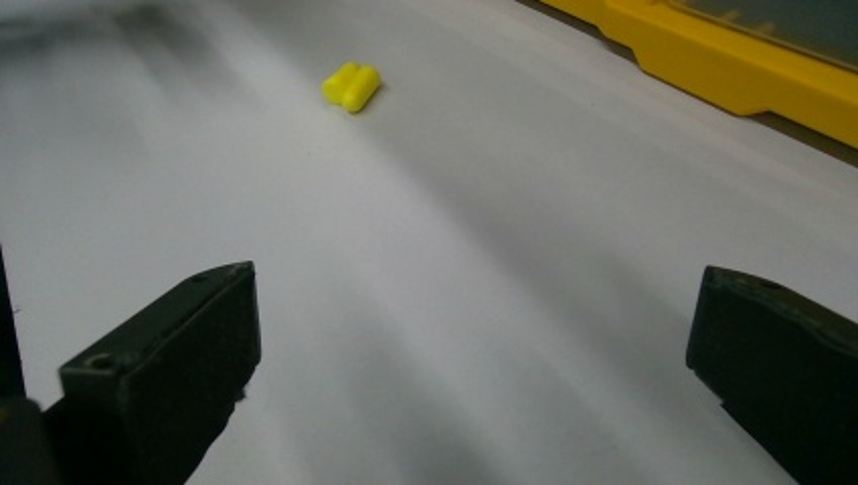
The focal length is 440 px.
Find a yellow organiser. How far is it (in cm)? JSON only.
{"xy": [743, 55], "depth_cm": 17.0}
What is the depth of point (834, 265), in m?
0.139
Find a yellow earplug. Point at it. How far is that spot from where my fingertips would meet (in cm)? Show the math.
Where the fingertips would meet: at (463, 268), depth ~ 11.2 cm
Yellow earplug: at (349, 85), depth ~ 21.6 cm
Forward = object depth - fingertip depth = 21.6 - 11.2 = 10.4 cm
Right of the fingertips ~ -4.8 cm
Down from the fingertips ~ -8.4 cm
Total distance = sqrt(forward**2 + right**2 + down**2) = sqrt(10.4**2 + (-4.8)**2 + (-8.4)**2) = 14.2 cm
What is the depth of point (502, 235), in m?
0.163
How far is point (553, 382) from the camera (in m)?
0.130
